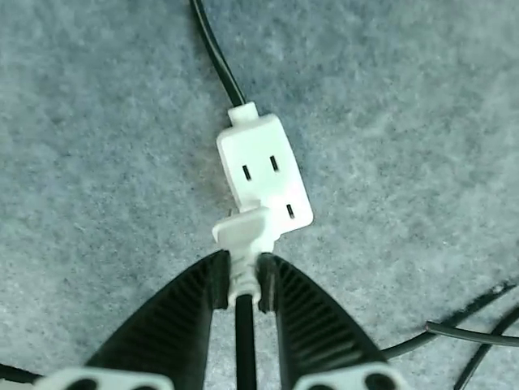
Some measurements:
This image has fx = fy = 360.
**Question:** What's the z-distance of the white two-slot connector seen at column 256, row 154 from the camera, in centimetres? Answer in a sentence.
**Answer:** Measured from the camera, the white two-slot connector seen at column 256, row 154 is 14.9 cm away.

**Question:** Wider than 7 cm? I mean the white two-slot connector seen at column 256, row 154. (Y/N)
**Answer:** N.

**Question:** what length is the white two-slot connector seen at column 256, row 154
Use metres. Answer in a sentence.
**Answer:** The real-world length of the white two-slot connector seen at column 256, row 154 comes to approximately 0.056 m.

